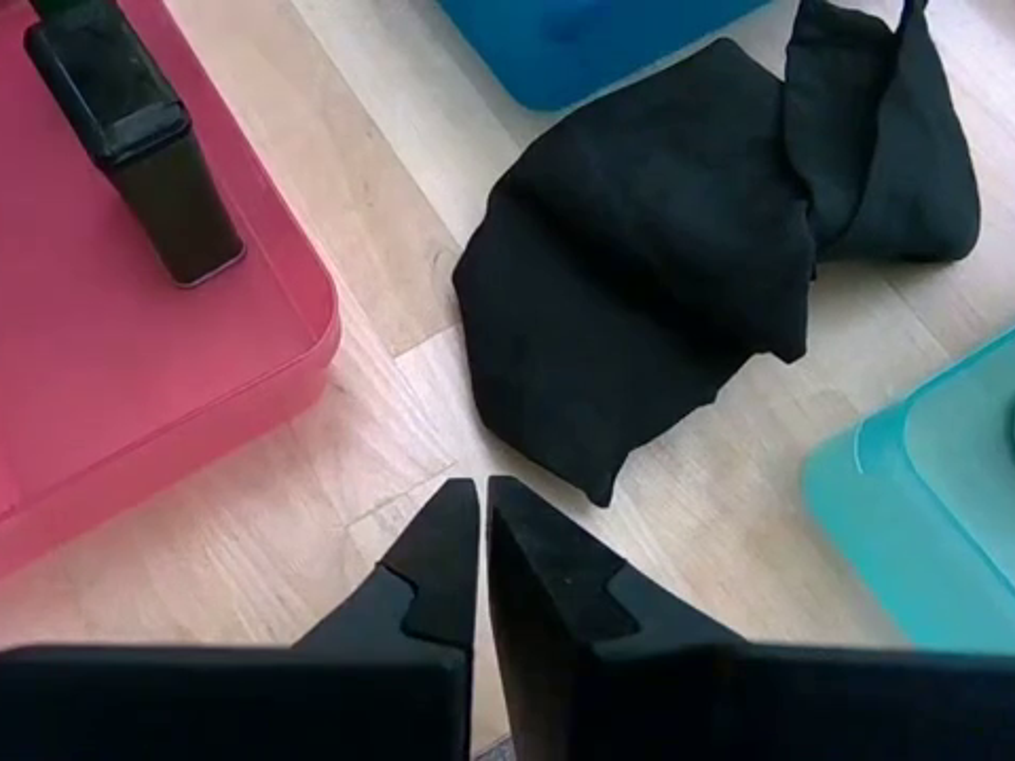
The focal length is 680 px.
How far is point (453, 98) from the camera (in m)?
0.297
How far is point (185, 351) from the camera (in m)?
0.260
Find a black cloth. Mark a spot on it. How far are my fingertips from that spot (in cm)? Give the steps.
Where the fingertips would meet: at (475, 500), depth ≈ 10.9 cm
Black cloth: at (720, 178), depth ≈ 22.7 cm
Ahead = object depth - fingertip depth = 22.7 - 10.9 = 11.8 cm
Right of the fingertips ≈ 9.3 cm
Down from the fingertips ≈ -8.7 cm
Total distance = √(ahead² + right² + down²) = √(11.8² + 9.3² + (-8.7)²) = 17.4 cm
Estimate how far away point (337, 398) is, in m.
0.255
